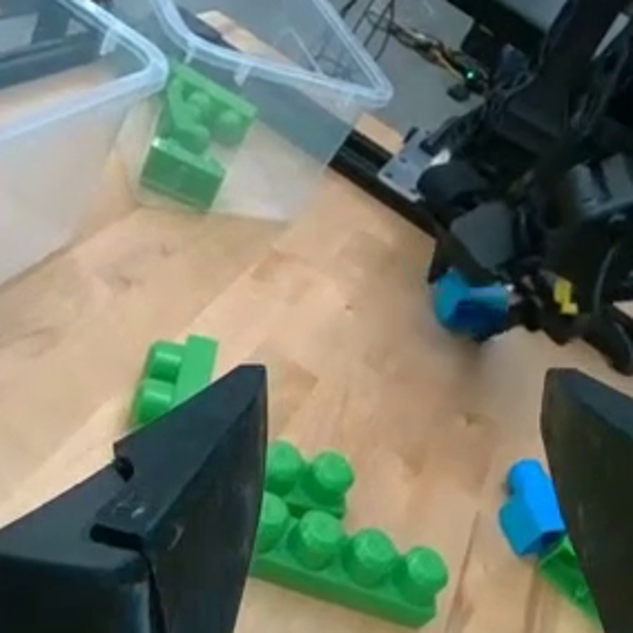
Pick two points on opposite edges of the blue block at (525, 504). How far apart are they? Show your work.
Real size ≈ 6.0 cm
Endpoints: (513, 466), (542, 553)
Size in pixels = sqrt((542 - 513)^2 + (553 - 466)^2) = 92 px
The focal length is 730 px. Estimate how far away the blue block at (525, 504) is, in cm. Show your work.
Distance = focal length * real size / size in pixels = 730 * 6.0 / 92 = 47.6 cm
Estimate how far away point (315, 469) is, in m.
0.413
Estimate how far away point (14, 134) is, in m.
0.322
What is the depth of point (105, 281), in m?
0.495
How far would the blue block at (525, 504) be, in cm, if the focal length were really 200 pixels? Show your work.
Distance = focal length * real size / size in pixels = 200 * 6.0 / 92 = 13.0 cm
